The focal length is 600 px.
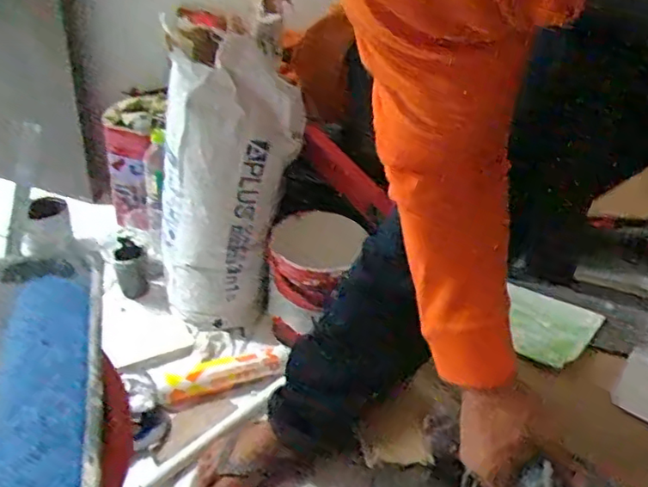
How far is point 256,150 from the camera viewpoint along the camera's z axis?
87.1cm

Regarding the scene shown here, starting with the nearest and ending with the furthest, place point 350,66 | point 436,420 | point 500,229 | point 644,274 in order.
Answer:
point 500,229
point 436,420
point 644,274
point 350,66

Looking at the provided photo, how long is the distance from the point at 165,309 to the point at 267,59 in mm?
506

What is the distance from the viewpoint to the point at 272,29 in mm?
870

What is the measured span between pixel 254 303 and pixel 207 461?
0.30m

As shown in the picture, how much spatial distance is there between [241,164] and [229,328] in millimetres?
310

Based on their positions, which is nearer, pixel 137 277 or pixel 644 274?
pixel 644 274

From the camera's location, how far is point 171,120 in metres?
0.89

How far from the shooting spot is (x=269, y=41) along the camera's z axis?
2.831ft

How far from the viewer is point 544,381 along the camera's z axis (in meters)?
0.82

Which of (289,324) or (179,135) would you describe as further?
(289,324)

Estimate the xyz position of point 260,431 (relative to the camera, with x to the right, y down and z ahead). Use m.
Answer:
(-0.089, 0.265, 0.851)

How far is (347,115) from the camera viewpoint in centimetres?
98.9

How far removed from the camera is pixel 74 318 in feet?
1.56

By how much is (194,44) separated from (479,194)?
56.0cm

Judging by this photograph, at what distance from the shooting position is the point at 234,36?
0.82m

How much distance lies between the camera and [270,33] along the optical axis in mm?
867

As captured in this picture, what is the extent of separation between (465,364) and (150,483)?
0.50 m

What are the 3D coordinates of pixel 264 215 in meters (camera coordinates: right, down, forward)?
(-0.092, -0.043, 0.927)

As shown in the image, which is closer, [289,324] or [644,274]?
[644,274]

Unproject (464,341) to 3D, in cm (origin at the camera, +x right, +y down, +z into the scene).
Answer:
(12.2, 8.4, 52.2)

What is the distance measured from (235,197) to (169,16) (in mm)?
280

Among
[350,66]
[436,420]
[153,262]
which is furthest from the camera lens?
[153,262]
